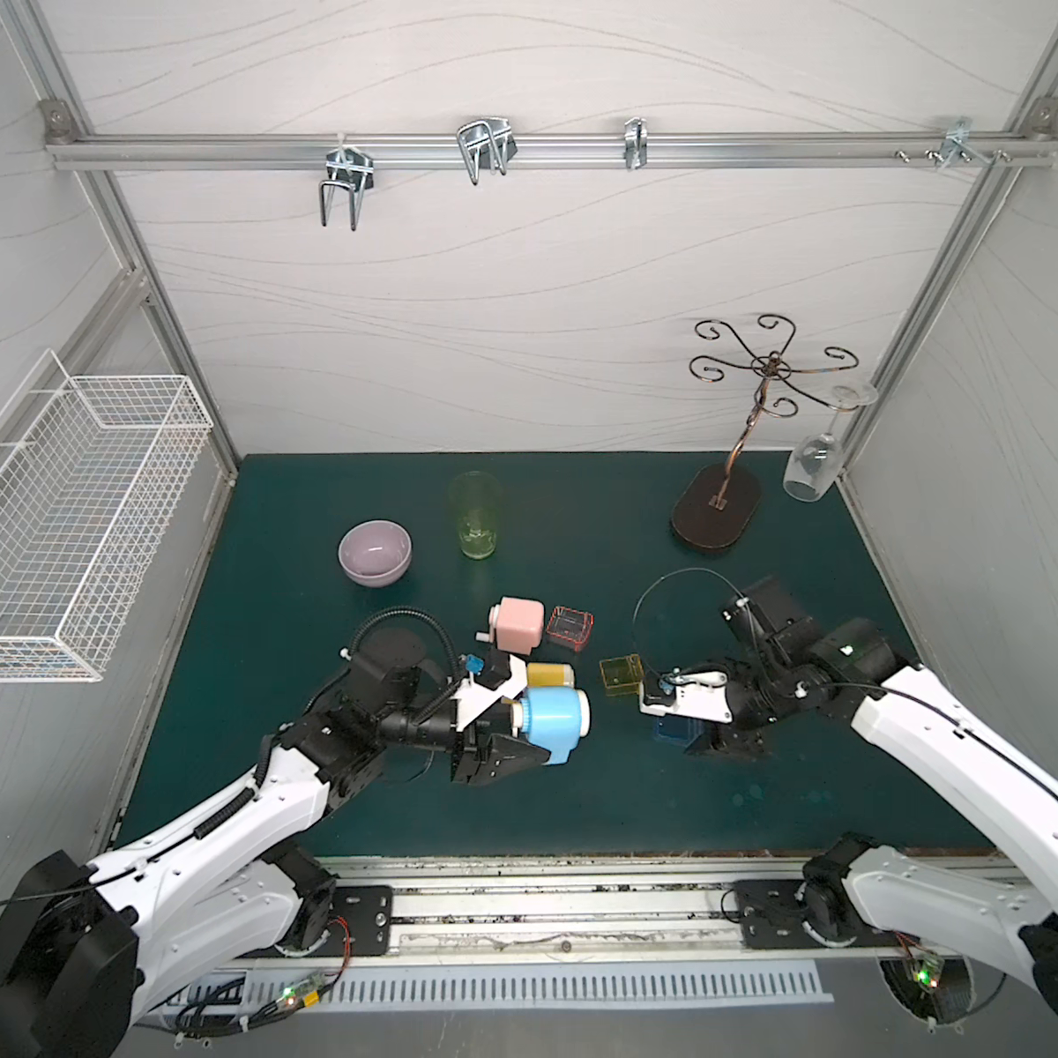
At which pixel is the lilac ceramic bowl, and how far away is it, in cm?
(376, 552), 104.7 cm
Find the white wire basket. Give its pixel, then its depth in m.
(75, 492), 0.756 m
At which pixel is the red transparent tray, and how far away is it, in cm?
(572, 632), 99.5 cm
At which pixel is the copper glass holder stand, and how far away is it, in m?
(720, 502), 1.144 m
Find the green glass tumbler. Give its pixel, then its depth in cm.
(474, 493), 100.9 cm
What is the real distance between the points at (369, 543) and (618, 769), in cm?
50.6
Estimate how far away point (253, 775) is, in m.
0.54
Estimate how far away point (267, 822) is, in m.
0.51
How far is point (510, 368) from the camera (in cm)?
116.4
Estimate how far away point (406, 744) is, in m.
0.66
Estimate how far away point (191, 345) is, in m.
1.07
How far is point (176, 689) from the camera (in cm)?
94.0
